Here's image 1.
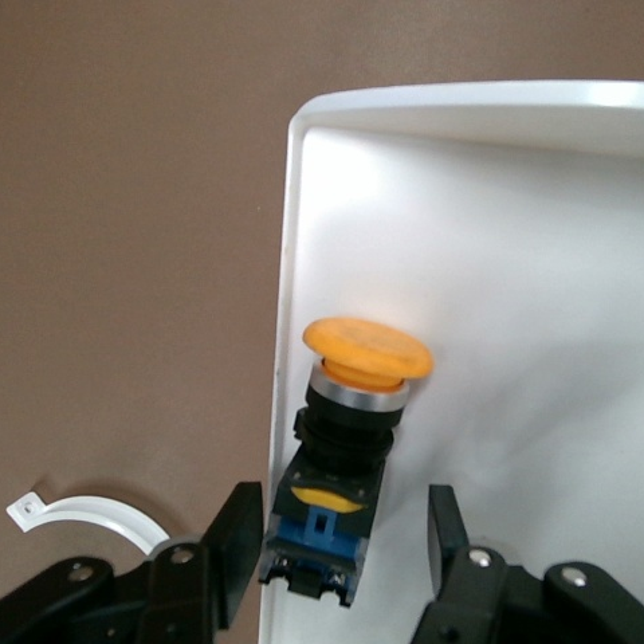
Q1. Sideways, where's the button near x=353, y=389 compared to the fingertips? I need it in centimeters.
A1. right: 0.3 cm

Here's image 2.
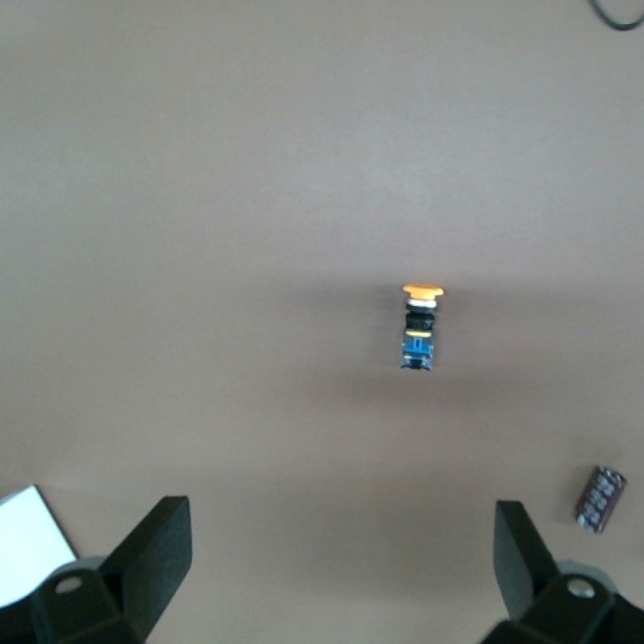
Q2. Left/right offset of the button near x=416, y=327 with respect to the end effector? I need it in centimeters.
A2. right: 4.7 cm

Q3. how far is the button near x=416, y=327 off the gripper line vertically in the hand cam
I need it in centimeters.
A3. up: 1.7 cm

